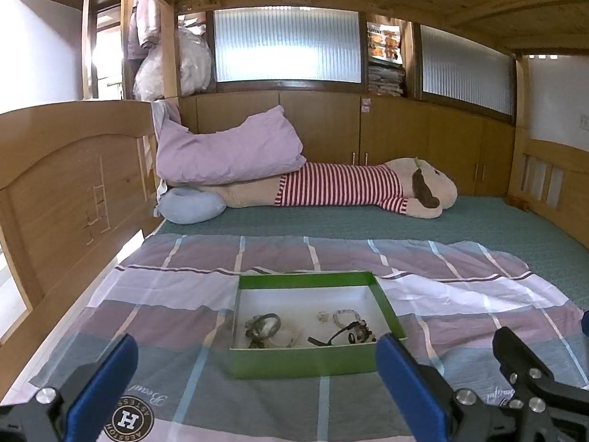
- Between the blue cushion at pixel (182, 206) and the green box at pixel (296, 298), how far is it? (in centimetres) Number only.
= 58.6
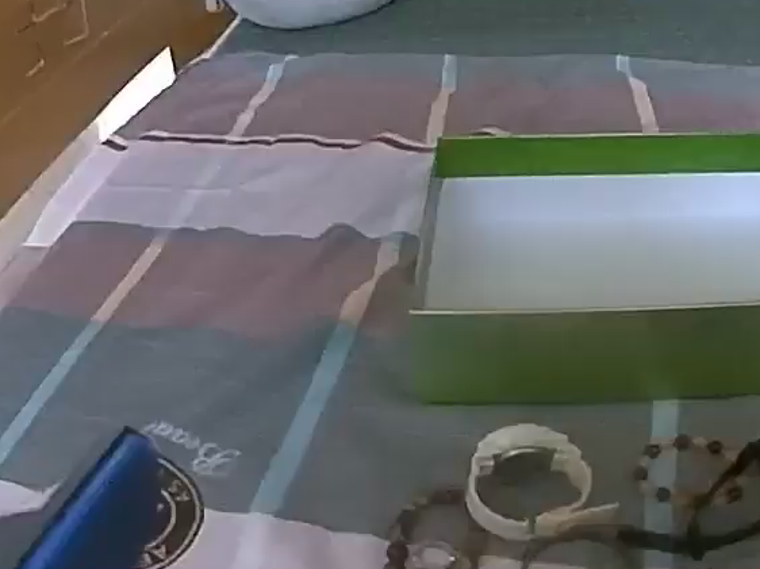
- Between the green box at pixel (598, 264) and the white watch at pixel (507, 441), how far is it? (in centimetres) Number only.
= 19.9
